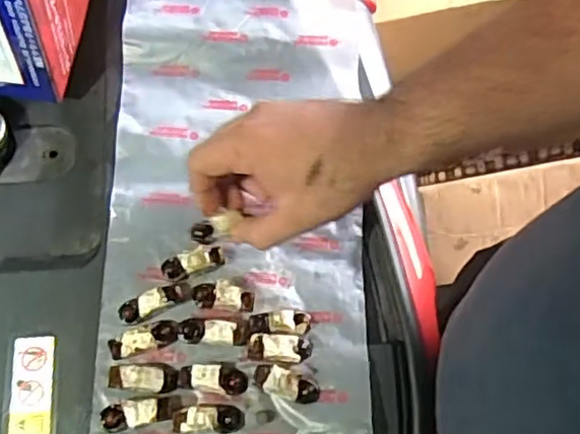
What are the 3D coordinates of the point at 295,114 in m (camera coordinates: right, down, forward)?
(0.003, -0.061, 0.383)

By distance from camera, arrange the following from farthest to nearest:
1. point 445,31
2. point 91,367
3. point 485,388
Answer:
1. point 445,31
2. point 91,367
3. point 485,388

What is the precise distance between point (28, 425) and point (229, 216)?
183 mm

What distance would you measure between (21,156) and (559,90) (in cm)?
38.4

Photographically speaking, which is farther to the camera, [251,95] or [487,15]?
[487,15]

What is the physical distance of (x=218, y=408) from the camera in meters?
0.427

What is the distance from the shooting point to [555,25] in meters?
0.347

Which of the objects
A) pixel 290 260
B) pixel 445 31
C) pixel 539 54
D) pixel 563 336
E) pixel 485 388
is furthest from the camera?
pixel 445 31

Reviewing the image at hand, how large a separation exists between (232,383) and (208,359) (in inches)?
0.99

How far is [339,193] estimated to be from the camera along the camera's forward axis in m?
0.376

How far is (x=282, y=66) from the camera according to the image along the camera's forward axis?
51.5 centimetres

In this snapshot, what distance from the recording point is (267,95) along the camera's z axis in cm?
51.5

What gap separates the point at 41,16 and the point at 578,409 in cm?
38.5

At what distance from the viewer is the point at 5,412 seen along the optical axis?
1.353 feet

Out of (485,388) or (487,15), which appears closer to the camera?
(485,388)

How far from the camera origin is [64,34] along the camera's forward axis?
0.478 metres

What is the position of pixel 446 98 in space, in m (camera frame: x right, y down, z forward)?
(0.087, -0.066, 0.361)

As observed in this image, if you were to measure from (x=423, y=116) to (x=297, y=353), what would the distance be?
0.183 meters

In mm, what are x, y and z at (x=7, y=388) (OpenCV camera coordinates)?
(-182, 111, 419)

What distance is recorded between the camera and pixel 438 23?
1.270 m

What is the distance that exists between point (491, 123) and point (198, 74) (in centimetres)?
24.4

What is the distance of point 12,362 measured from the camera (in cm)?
42.5
